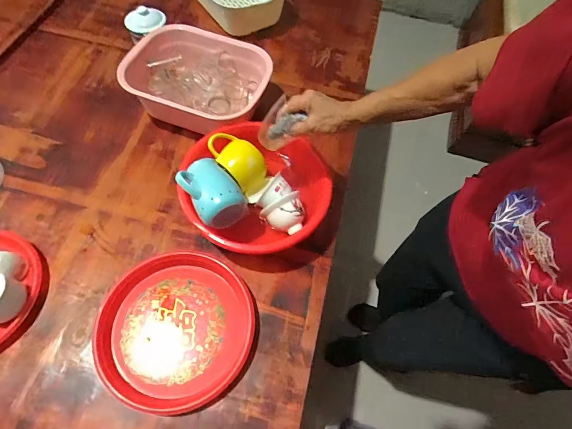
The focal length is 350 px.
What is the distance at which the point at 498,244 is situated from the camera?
0.337 m

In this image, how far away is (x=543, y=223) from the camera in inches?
10.60

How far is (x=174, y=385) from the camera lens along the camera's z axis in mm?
554

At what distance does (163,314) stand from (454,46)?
197.4 cm

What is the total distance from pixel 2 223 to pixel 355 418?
985 millimetres

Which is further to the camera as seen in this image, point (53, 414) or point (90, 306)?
point (90, 306)

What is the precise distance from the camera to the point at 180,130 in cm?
78.8

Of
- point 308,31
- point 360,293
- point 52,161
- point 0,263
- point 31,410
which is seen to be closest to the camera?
point 31,410

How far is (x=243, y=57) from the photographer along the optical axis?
2.558 feet

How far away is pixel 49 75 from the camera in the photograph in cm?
85.9

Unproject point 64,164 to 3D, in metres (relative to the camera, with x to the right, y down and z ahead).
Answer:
(-0.468, -0.105, 0.734)

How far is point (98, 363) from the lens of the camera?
21.71 inches

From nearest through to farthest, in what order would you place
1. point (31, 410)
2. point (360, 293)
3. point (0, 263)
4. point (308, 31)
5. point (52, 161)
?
point (31, 410)
point (0, 263)
point (52, 161)
point (308, 31)
point (360, 293)

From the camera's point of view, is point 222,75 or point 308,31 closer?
point 222,75

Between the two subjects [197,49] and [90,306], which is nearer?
[90,306]

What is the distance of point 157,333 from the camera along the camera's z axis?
0.590 m

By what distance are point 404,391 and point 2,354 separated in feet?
3.187

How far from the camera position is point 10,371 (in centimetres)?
55.1

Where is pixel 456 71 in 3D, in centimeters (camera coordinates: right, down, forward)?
(20.7, -17.3, 42.2)

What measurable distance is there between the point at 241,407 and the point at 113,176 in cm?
51.6

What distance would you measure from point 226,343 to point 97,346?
0.675ft

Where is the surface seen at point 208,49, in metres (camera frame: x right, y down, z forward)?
(-0.177, -0.375, 0.792)

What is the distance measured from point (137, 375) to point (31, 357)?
0.176 m
